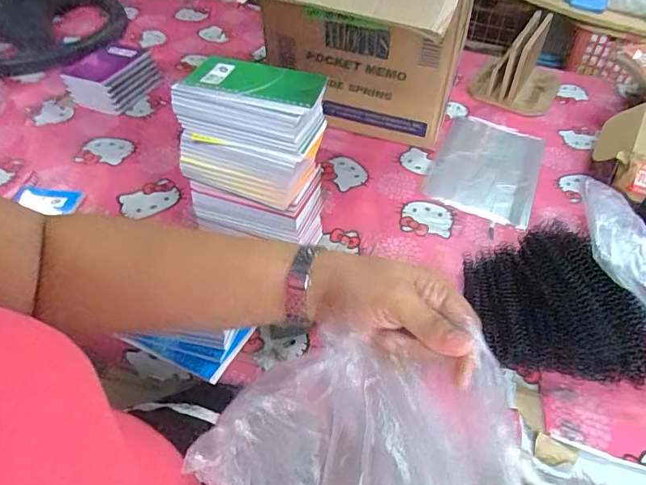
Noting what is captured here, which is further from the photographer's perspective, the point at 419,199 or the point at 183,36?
the point at 183,36

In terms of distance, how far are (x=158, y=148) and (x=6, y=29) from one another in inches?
18.07

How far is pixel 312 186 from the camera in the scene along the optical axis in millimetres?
563

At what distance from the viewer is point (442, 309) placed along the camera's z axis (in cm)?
28.9

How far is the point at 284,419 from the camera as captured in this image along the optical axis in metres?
0.306

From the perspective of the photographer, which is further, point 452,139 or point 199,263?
point 452,139

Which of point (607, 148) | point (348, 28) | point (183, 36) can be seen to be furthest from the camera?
point (183, 36)

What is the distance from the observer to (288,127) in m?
0.461

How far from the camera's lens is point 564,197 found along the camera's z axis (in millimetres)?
714

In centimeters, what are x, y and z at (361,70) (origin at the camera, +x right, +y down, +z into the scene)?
(6.4, -27.3, 73.6)

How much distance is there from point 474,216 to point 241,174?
35.7cm

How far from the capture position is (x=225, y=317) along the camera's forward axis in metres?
0.341

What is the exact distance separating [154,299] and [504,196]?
563 millimetres

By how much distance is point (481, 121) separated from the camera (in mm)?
854

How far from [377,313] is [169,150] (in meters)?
0.582

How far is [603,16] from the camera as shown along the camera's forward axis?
4.803ft

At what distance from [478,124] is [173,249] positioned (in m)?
0.688

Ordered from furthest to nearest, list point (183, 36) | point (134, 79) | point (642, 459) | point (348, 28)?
point (183, 36), point (134, 79), point (348, 28), point (642, 459)

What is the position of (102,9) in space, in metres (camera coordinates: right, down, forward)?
(-0.487, -0.522, 1.112)

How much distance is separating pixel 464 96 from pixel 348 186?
366mm

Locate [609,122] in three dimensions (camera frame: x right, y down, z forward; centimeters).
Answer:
(51.9, -21.7, 78.2)

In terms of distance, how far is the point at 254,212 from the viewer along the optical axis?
55.2 cm
